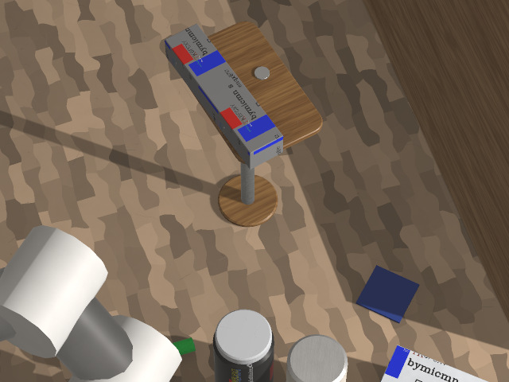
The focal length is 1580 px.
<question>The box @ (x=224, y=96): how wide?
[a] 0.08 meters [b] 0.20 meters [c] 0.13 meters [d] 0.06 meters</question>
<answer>d</answer>
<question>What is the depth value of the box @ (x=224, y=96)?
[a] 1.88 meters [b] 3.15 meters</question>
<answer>a</answer>
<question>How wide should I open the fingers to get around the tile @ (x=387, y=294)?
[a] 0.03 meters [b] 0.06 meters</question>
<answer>b</answer>
